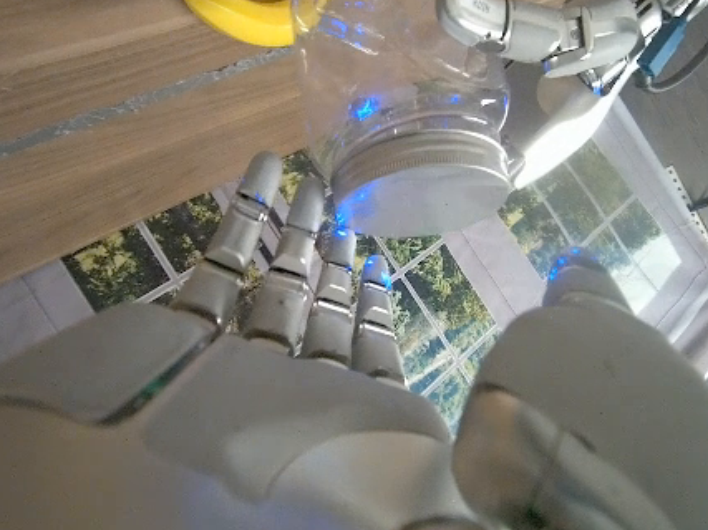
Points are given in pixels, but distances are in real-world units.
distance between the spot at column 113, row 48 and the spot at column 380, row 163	31.4 centimetres.
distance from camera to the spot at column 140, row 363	6.6 centimetres.
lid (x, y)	column 421, row 171
